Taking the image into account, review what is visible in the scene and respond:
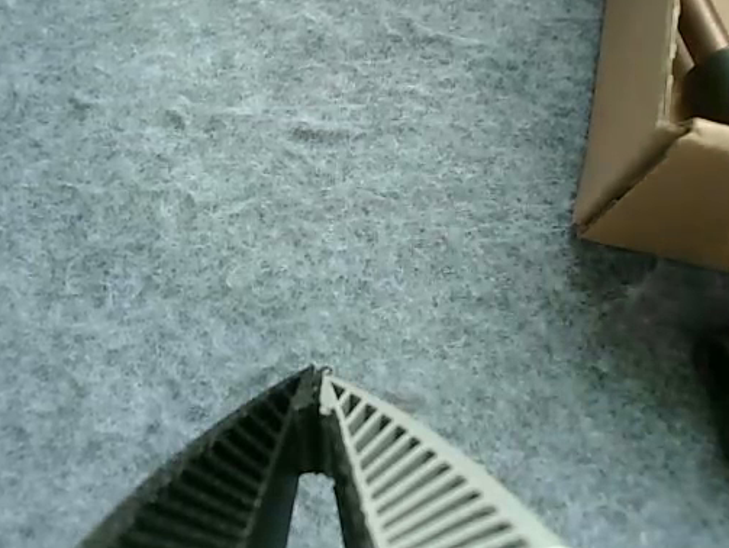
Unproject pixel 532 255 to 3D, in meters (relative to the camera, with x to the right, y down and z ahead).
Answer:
(0.042, -0.005, 0.166)

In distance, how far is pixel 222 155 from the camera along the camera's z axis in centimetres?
17.4

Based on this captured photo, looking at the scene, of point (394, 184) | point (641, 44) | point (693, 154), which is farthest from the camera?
point (394, 184)

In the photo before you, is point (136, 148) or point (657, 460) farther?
point (136, 148)

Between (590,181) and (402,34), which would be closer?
(590,181)

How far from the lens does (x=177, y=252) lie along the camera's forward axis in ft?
0.543

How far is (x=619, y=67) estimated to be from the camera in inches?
6.14

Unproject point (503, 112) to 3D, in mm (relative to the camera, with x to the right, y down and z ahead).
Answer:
(37, -44, 178)

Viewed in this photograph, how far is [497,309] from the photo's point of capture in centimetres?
16.2

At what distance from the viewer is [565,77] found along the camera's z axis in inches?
7.15

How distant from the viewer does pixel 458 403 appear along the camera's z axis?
155 millimetres

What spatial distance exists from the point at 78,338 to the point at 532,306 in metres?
0.112

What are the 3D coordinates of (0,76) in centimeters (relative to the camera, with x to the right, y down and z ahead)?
(-10.0, -5.4, 18.1)

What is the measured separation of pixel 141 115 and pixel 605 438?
0.144 metres

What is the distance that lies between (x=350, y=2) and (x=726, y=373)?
0.450 feet

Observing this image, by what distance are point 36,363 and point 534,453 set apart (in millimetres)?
120

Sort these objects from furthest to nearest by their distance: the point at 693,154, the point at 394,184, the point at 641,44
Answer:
the point at 394,184 > the point at 641,44 > the point at 693,154

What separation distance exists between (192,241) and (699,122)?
116 mm

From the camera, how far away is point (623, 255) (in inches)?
6.55

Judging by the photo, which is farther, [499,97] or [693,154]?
[499,97]

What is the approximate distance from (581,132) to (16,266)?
0.150 m

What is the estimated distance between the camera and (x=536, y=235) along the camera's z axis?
0.551 feet

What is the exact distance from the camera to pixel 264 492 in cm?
9.1
